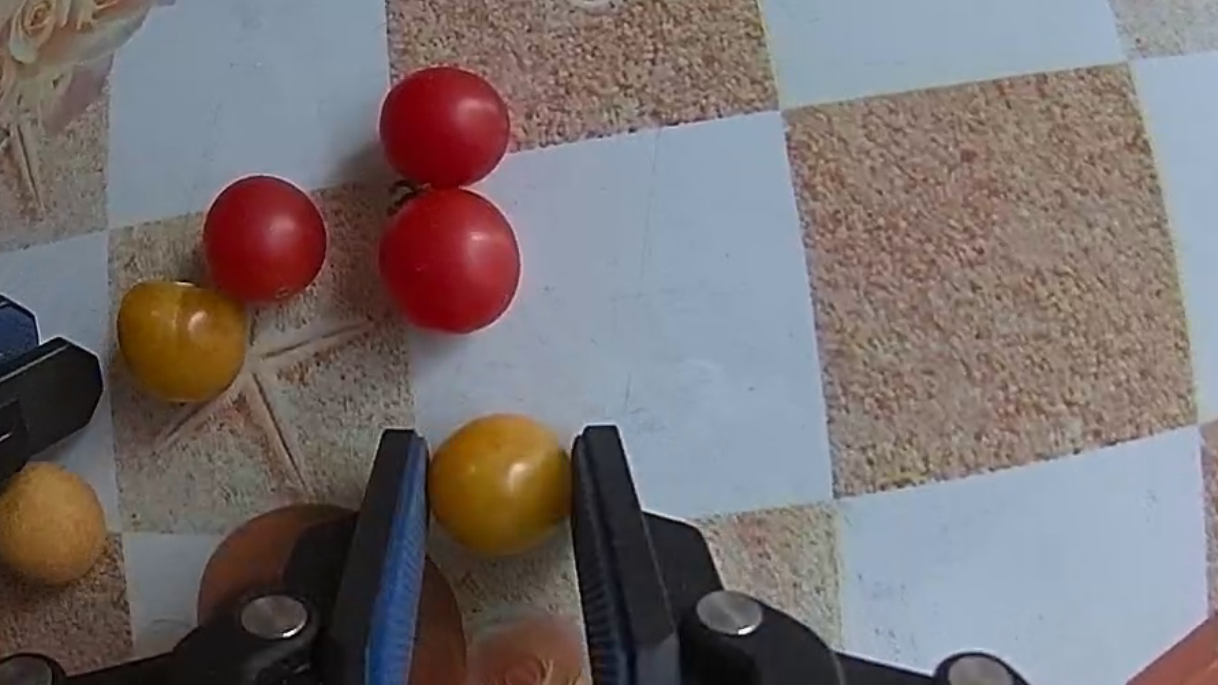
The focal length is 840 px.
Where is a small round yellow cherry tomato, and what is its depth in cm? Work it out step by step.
Location: (499, 483)
Edge pixels: (491, 414), (506, 556)
Size in pixels = √((506 − 491)² + (556 − 414)²) = 143 px
Real size ≈ 2.1 cm
Depth = focal length × real size / size in pixels = 840 × 2.1 / 143 = 12.3 cm
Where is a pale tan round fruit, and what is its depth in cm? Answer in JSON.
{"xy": [44, 524], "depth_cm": 13.8}
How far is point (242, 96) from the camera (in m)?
0.16
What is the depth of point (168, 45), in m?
0.16
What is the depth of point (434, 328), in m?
0.12
